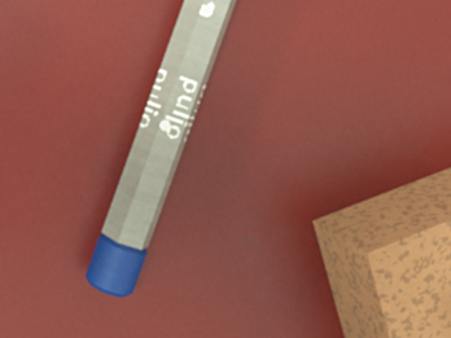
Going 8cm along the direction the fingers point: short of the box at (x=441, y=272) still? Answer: No.
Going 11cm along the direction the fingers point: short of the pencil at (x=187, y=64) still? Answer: No.
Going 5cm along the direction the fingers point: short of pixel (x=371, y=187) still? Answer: Yes.
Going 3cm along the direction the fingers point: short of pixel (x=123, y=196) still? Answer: Yes.
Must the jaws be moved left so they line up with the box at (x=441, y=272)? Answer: No.
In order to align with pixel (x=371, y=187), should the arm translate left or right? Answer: Right, judging by the image.
